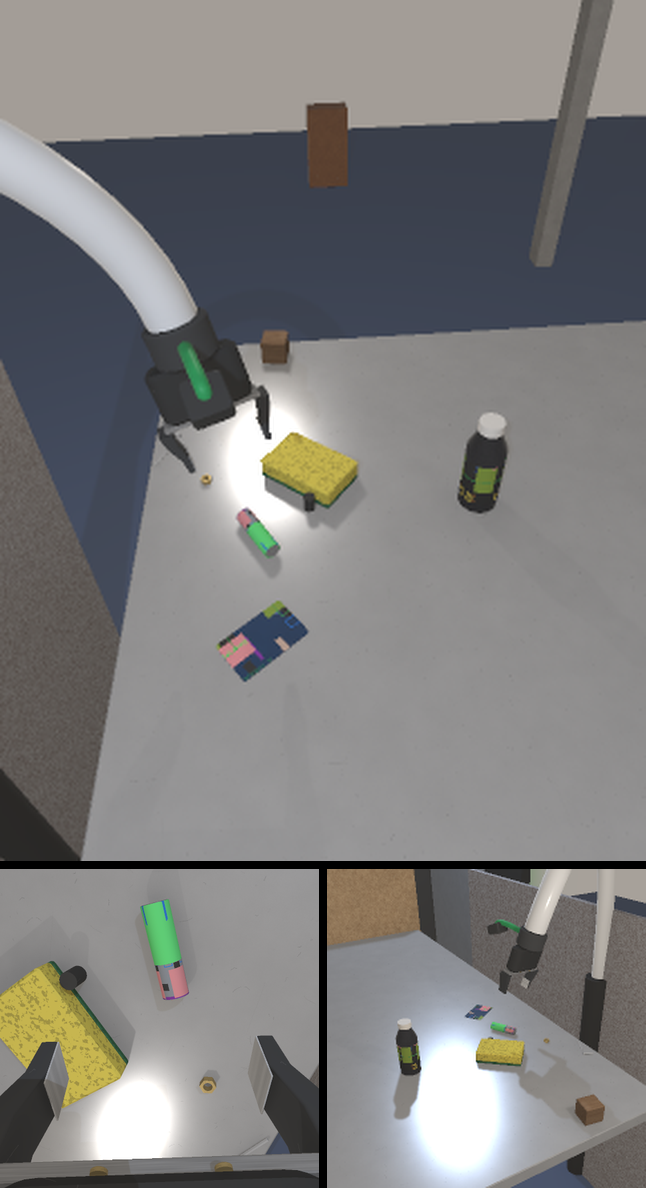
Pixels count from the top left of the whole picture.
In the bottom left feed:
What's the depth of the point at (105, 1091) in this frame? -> 32.0 centimetres
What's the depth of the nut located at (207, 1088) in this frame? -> 29.6 centimetres
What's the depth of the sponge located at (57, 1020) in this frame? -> 26.3 centimetres
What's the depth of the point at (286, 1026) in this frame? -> 26.4 centimetres
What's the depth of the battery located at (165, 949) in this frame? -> 23.4 centimetres
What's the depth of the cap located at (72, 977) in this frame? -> 25.4 centimetres
